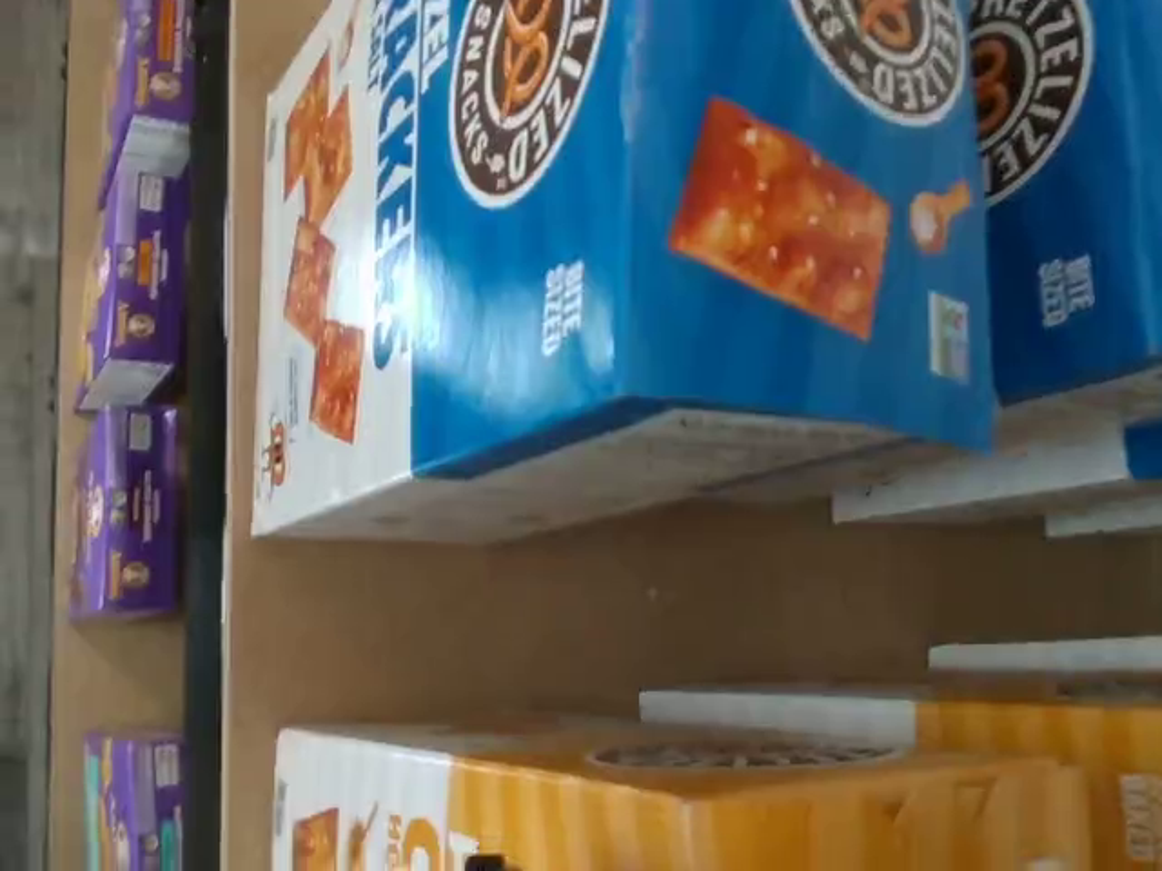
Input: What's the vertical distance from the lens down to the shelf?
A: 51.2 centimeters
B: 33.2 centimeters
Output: B
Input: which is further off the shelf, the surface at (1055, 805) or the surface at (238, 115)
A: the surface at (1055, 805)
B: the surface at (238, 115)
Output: A
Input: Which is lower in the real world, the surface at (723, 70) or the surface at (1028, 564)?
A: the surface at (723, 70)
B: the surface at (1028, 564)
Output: B
